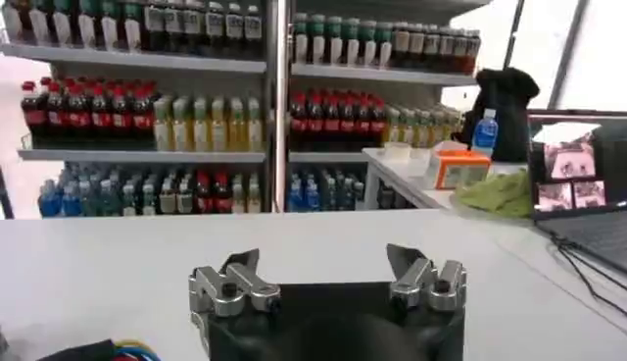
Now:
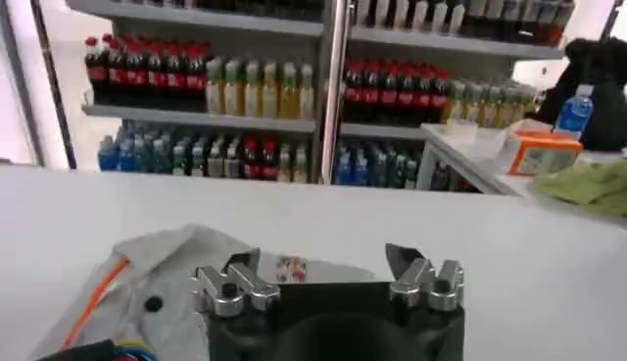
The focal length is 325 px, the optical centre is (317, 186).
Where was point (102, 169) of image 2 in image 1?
[43, 215]
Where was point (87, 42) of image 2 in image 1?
[24, 87]
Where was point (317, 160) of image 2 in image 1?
[270, 188]
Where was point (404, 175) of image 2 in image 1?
[353, 196]
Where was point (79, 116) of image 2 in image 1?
[16, 161]
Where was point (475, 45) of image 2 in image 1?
[403, 76]
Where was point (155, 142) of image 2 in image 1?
[102, 183]
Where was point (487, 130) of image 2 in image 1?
[419, 151]
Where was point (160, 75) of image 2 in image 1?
[105, 115]
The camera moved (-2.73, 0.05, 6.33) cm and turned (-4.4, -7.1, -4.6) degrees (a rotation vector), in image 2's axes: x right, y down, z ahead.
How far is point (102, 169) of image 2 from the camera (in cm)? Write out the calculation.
In image 1: (43, 215)
Lens distortion: small
Without the rotation = (43, 215) rotated by (4.4, 7.1, 4.6) degrees = (106, 170)
Disparity in x = 106 - 102 = 4 px, too small to triangulate
Depth by eye ~ 131.2 cm
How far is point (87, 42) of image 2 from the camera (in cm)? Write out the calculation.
In image 1: (24, 87)
Lens distortion: small
Without the rotation = (24, 87) rotated by (4.4, 7.1, 4.6) degrees = (92, 50)
Disparity in y = 50 - 42 = 8 px, too small to triangulate
Depth by eye ~ 116.0 cm
